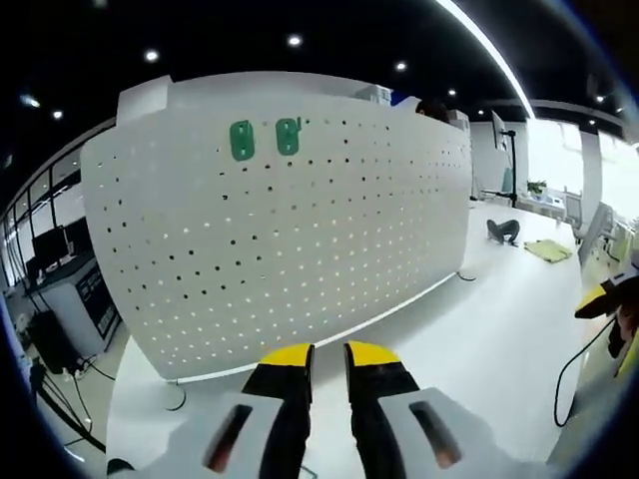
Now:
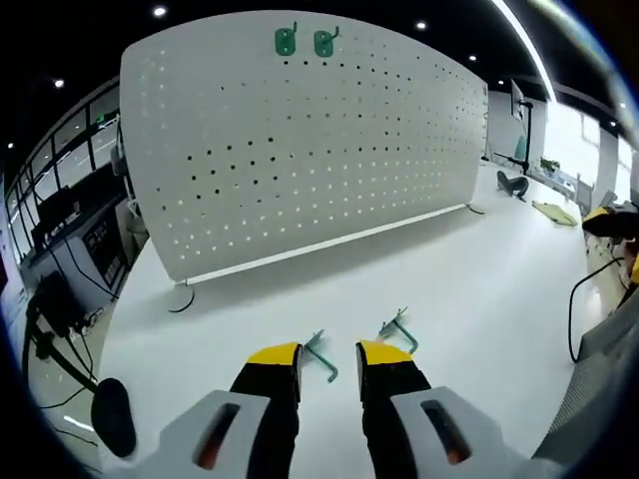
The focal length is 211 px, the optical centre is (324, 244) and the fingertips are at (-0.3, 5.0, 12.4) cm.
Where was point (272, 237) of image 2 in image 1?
[253, 347]
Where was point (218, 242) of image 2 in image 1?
[201, 354]
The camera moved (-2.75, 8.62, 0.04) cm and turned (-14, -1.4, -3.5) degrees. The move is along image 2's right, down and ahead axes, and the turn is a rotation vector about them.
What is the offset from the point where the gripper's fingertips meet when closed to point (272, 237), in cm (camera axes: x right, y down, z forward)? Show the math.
Match in image 1: (253, 347)
Lens distortion: too large to triangulate
Depth ~ 30.0 cm
Right of the camera ~ -7.6 cm
Down from the camera ~ -1.1 cm
From the fingertips = (right, down, depth) - fingertips = (-7.6, -1.1, 30.0) - (-0.3, 5.0, 12.4) = (-7.3, -6.1, 17.6) cm
Between the fingers? no
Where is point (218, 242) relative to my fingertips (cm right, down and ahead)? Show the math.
Match in image 1: (201, 354)
Lens distortion: too large to triangulate
Depth ~ 26.7 cm
Right of the camera ~ -14.8 cm
Down from the camera ~ -0.2 cm
From the fingertips = (right, down, depth) - fingertips = (-14.8, -0.2, 26.7) - (-0.3, 5.0, 12.4) = (-14.5, -5.2, 14.3) cm
Between the fingers? no
